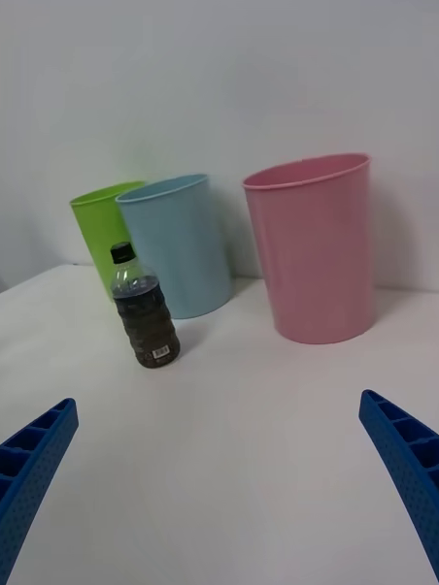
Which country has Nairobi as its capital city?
Kenya

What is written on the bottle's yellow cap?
The cap is black, not yellow.

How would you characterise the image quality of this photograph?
The image is slightly soft, with little fine detail.

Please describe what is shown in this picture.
The picture shows a bottle of dark liquid and three open-topped containers in green, light blue and pink on a white surface, with blue gripper fingers at the lower edges.

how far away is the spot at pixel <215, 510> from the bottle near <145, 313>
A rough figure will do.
around 27 centimetres

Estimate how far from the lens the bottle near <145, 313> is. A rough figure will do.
around 52 centimetres

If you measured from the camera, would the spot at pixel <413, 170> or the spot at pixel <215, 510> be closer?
the spot at pixel <215, 510>

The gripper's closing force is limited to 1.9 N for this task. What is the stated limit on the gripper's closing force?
The closing force is limited to 1.9 N.

